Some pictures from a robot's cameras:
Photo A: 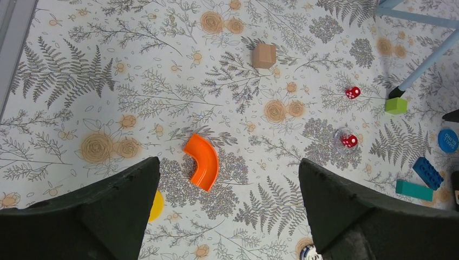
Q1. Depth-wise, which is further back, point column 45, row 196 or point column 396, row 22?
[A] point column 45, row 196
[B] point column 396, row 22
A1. B

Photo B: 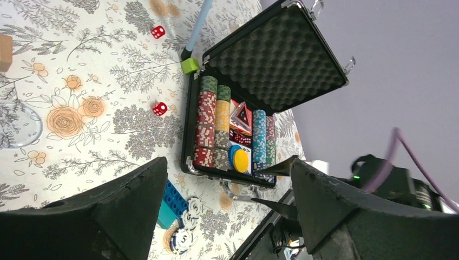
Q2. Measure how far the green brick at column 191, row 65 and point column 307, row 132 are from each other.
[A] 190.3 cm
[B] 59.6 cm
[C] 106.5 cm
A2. B

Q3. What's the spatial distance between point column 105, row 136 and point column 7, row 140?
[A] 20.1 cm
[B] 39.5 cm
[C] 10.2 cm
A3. C

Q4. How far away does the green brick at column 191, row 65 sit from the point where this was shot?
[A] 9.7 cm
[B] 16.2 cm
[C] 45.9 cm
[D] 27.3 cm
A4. C

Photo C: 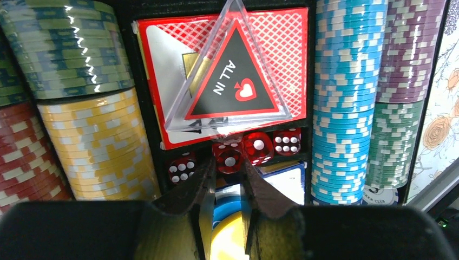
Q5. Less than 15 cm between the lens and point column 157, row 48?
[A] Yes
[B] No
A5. A

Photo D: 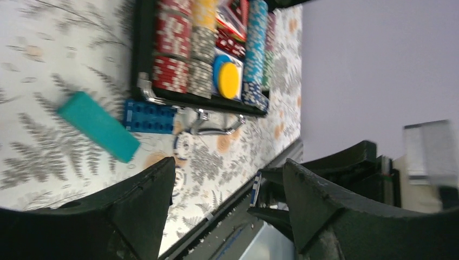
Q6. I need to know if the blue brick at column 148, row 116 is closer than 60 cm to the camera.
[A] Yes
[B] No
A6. A

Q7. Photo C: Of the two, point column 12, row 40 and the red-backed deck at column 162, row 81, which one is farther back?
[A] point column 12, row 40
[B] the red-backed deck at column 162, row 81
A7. B

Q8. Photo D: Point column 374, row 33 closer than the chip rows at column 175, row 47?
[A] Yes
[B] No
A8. B

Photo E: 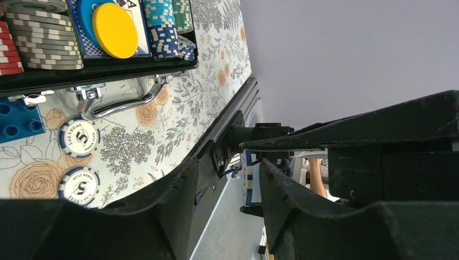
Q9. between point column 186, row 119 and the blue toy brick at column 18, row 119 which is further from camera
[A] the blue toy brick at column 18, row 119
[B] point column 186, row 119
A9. B

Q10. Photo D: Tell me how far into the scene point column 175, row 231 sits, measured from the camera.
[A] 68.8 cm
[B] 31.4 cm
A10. B

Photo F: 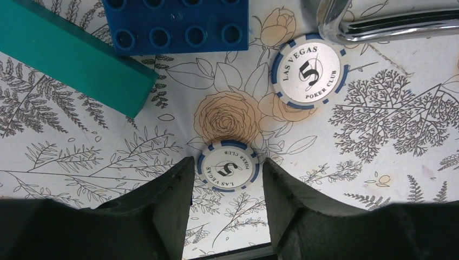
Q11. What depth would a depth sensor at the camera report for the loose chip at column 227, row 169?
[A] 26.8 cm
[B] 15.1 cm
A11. B

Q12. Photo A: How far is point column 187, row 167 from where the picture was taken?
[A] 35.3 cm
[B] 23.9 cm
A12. A

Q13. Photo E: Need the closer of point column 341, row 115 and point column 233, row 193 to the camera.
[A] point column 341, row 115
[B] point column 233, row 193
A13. B

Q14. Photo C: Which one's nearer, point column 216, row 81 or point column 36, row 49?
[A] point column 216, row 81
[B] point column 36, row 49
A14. B

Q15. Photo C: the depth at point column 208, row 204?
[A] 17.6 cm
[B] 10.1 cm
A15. B

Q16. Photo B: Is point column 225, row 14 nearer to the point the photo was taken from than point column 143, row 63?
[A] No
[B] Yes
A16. A

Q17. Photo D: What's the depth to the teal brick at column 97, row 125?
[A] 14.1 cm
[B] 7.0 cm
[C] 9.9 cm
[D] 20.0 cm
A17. D

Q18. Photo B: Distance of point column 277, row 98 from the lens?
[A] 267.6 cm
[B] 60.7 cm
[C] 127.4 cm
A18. B

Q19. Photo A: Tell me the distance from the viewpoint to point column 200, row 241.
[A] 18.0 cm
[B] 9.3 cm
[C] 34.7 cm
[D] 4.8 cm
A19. C

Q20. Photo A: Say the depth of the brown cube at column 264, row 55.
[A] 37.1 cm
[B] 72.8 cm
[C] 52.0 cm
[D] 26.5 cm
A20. A

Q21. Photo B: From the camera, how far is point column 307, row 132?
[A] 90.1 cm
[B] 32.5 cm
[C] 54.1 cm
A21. A

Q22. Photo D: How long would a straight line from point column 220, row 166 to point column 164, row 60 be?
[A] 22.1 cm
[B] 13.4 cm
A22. A

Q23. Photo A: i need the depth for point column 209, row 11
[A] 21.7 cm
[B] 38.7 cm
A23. B

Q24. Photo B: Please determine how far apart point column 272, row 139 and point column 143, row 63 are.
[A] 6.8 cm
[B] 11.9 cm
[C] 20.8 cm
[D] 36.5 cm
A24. D

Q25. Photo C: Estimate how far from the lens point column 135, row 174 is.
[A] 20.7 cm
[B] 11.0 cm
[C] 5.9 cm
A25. B

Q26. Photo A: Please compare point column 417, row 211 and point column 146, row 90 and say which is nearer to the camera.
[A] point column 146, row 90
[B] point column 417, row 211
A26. B

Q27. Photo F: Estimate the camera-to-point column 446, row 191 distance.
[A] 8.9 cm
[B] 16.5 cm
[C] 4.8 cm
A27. B

